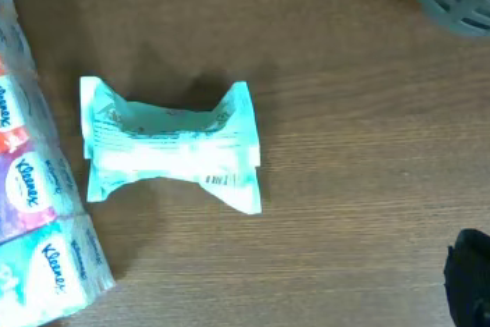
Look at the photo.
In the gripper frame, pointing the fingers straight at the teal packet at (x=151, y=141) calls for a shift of 2 in left and 3 in down.
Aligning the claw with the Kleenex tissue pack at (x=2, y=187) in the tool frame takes 5 in left and 4 in down.
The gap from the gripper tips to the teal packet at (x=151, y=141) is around 7 in.
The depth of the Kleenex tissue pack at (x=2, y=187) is 11 in.
